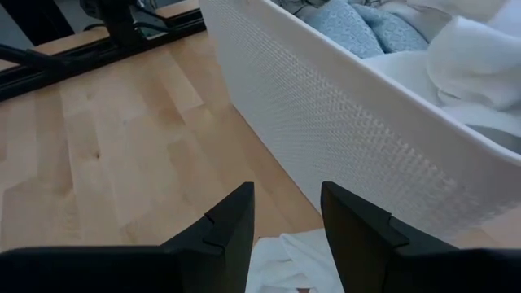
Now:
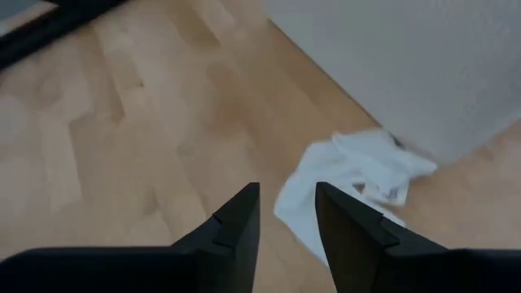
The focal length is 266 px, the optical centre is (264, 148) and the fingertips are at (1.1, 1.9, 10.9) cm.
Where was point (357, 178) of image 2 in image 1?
[302, 284]
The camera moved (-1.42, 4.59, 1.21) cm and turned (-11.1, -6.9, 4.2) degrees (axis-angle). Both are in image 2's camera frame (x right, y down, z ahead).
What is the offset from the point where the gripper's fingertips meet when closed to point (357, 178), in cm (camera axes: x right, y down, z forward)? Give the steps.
Same point in image 1: (302, 284)
Lens distortion: small
Corrected for the turn = (302, 284) rotated by (11.1, 6.9, -4.2) degrees = (339, 223)
Disparity in y = 223 - 178 = 45 px
Pixels from centre = 223 - 148 = 75 px
Depth = (focal length × move down - pixels from centre × move ahead) / disparity = (266 × 4.59 - 75 × 1.21) / 45 = (1220.94 - 90.75) / 45 = 1130.19 / 45 = 25.1 cm
Right of the camera = (x - centre x) × depth / focal length = (357 - 264) × 25.1 / 266 = 8.8 cm
Down from the camera = (y - centre y) × depth / focal length = (178 - 148) × 25.1 / 266 = 2.8 cm
From the fingertips = (right, down, depth) - fingertips = (8.8, 2.8, 25.1) - (1.1, 1.9, 10.9) = (7.7, 0.9, 14.2) cm
If I closed now, would that point be between the fingertips? no
